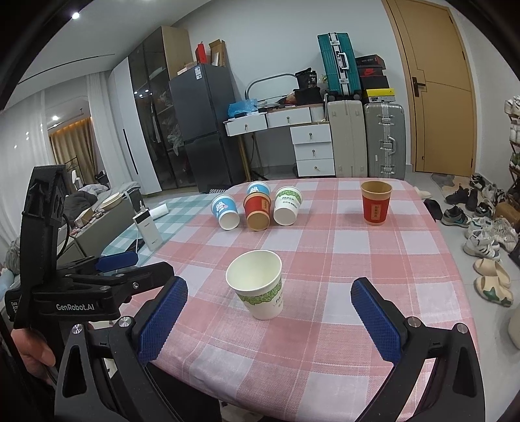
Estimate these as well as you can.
### How broad is the white green-leaf cup at [288, 200]?
[A] 14.5 cm [B] 9.3 cm [C] 6.0 cm
C

### Along the viewing direction, how far away is the dark refrigerator?
[A] 163.4 cm [B] 689.9 cm [C] 1417.9 cm [D] 335.7 cm
A

### how far is it the dark refrigerator at [203, 94] to the white green-leaf cup at [288, 200]
[A] 185.6 cm [B] 325.3 cm [C] 570.2 cm
A

